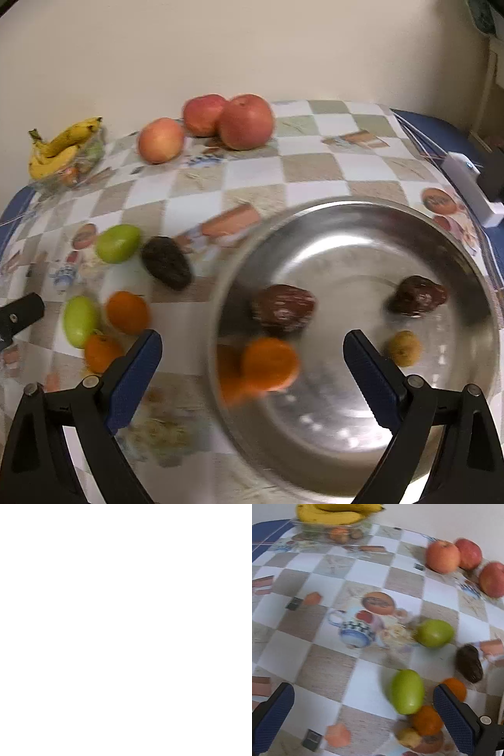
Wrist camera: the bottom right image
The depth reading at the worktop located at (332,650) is 8.3 inches.
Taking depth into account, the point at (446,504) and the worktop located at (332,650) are 16.4 inches apart.
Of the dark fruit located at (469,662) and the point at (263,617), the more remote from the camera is the point at (263,617).
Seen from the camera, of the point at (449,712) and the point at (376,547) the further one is the point at (376,547).
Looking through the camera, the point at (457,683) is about 6.7 inches away.
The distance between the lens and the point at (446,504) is 11.8 inches.
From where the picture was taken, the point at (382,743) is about 6.3 inches away.
